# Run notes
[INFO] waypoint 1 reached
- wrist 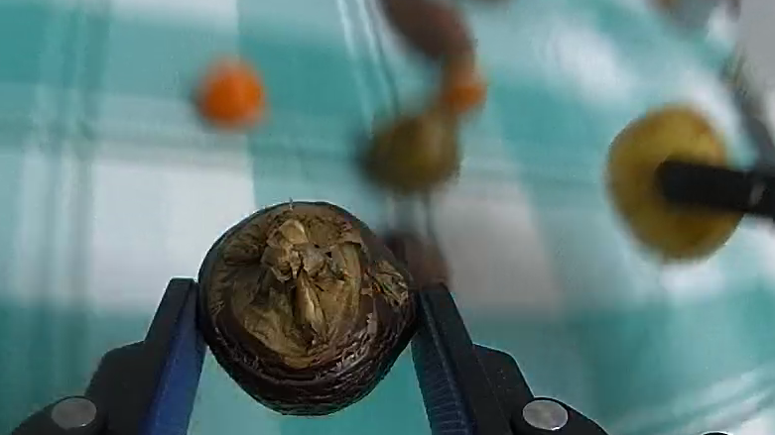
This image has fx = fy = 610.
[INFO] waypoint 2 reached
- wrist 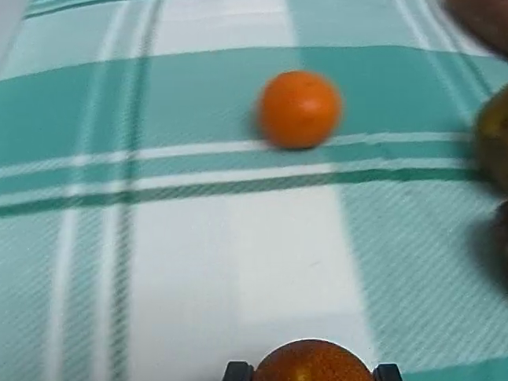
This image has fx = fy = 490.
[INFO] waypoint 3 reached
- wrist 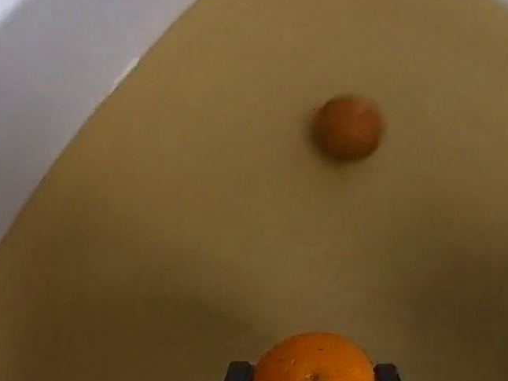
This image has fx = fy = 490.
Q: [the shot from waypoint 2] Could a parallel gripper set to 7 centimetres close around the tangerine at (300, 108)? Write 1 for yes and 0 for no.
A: 1
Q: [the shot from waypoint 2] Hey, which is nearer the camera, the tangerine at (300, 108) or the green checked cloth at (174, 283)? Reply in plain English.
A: The green checked cloth, it seems.
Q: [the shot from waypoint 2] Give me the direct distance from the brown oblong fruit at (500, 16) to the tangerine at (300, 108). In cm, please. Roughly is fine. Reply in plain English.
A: roughly 15 centimetres
